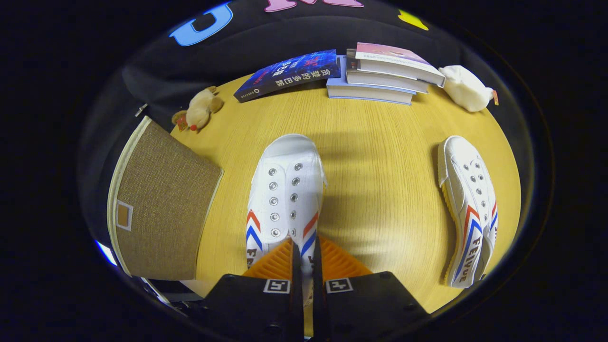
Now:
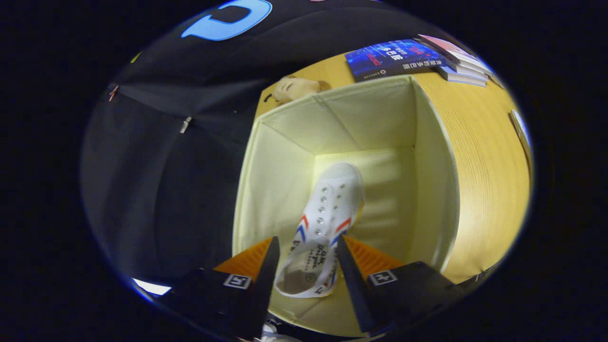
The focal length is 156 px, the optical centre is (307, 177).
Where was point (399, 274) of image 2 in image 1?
on the gripper
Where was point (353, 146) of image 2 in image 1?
hidden
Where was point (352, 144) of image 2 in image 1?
hidden
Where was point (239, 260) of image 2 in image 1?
on the gripper
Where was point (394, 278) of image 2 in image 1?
on the gripper
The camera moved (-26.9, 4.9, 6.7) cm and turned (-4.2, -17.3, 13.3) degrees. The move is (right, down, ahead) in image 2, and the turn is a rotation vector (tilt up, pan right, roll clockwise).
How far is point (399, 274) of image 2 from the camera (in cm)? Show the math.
In image 1: it moves with the camera, so can't triangulate
Estimated depth ≈ 5.8 cm
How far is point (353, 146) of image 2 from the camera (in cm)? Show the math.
In image 1: hidden, so can't triangulate
Estimated depth ≈ 25.3 cm
